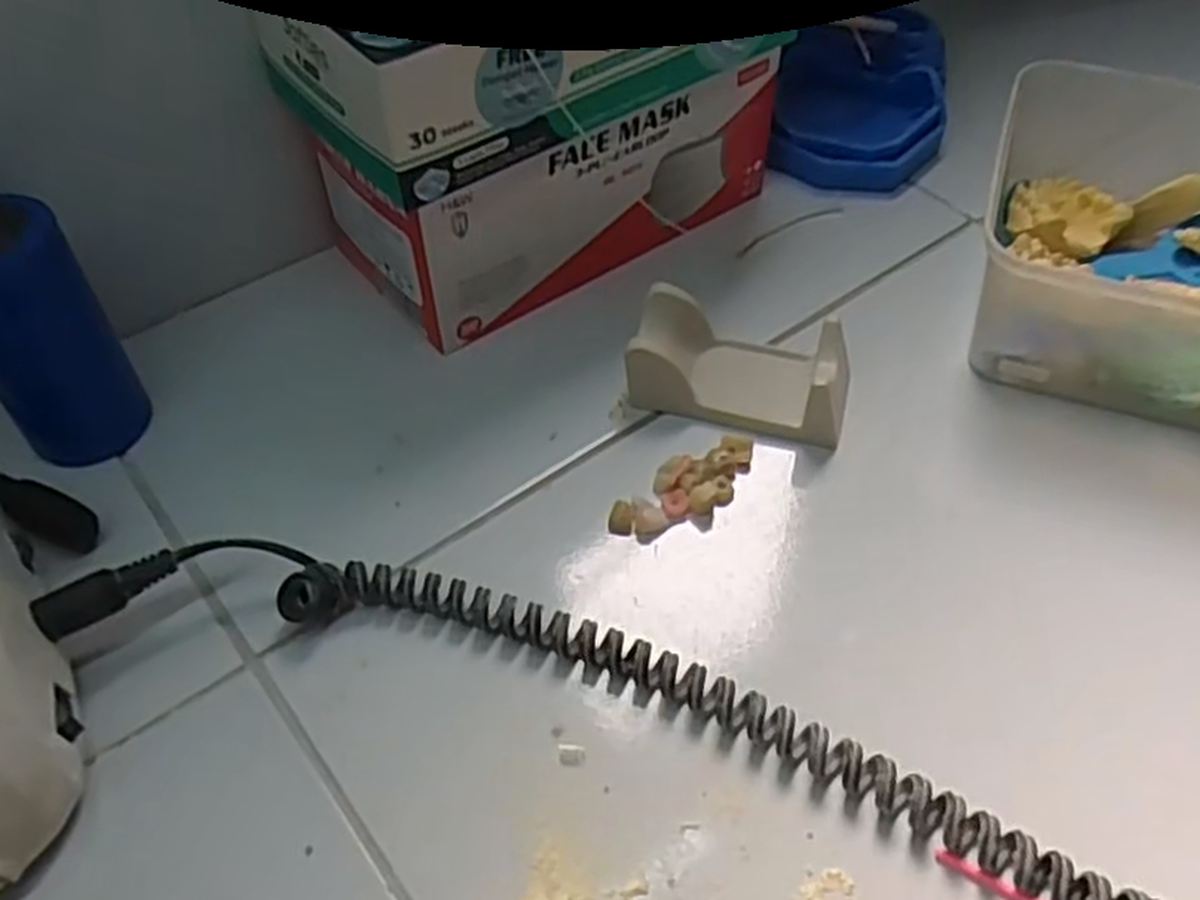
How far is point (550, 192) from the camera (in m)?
0.423
